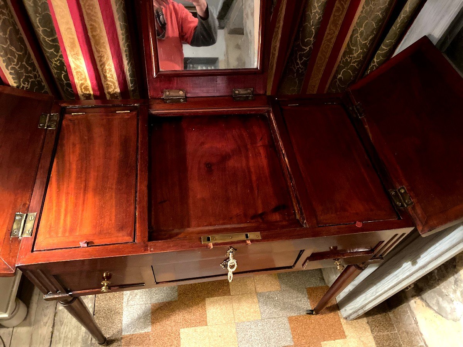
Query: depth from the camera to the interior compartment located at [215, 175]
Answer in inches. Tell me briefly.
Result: Roughly 29.9 inches.
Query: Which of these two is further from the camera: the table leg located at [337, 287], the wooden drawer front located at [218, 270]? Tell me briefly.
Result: Looks like the table leg.
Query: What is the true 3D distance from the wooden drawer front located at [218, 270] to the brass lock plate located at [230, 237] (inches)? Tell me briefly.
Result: 6.4 inches
